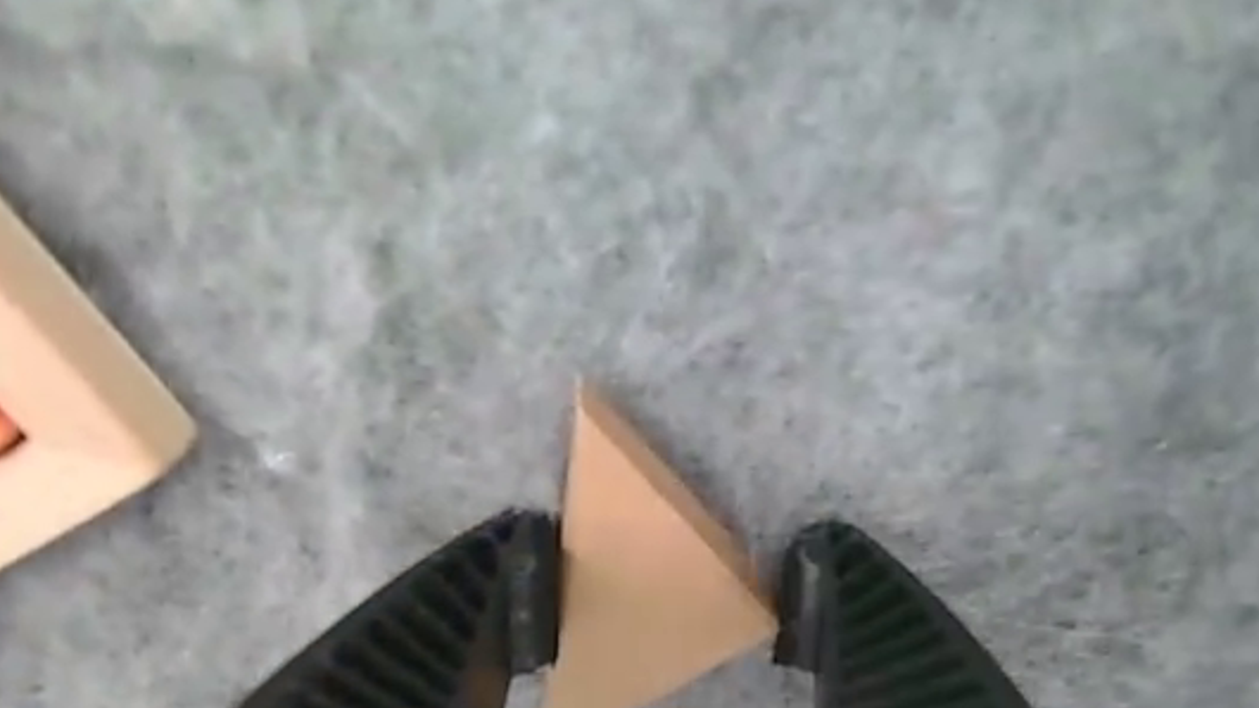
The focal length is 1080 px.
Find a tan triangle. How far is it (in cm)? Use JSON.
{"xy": [630, 609], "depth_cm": 11.9}
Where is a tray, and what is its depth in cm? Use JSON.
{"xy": [15, 390], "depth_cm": 10.1}
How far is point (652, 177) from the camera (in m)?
0.101
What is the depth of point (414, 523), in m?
0.119
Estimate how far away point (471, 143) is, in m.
0.099
